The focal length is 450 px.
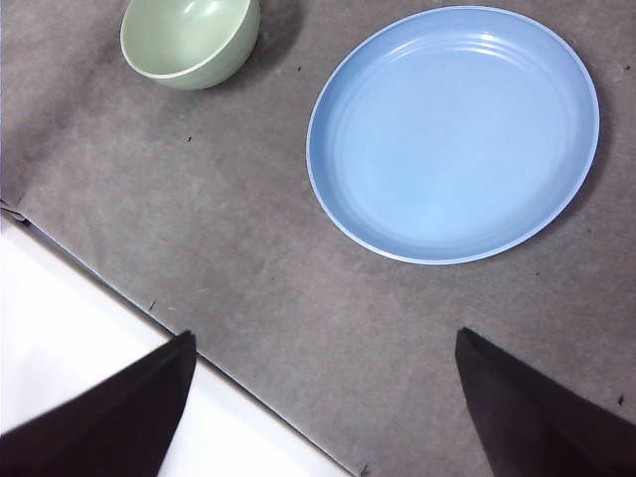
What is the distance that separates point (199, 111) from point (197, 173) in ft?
0.214

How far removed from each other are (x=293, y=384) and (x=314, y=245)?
10.5 centimetres

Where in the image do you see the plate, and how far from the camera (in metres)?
(452, 134), 0.335 metres

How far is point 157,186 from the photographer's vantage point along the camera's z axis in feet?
1.384

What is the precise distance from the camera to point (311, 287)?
0.344 metres

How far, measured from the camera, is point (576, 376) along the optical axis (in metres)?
0.272

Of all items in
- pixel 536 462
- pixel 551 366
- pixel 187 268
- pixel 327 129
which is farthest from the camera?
pixel 187 268

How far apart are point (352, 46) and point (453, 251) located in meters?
0.209

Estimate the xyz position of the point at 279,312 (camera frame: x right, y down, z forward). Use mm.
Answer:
(-36, 59, 347)

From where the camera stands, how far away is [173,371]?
106mm

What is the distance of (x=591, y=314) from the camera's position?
0.279 m

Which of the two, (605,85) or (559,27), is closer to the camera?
(605,85)

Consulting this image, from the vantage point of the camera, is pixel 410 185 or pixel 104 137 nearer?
pixel 410 185

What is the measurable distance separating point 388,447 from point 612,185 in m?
0.227

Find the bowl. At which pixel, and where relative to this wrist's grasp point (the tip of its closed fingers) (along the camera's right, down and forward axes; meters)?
[191,41], offset (-0.138, -0.229, 0.334)

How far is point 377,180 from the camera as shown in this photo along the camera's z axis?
0.345 m

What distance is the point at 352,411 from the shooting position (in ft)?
1.016

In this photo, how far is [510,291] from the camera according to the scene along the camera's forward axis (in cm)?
29.8

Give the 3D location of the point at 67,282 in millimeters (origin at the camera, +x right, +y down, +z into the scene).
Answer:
(-244, 43, 424)
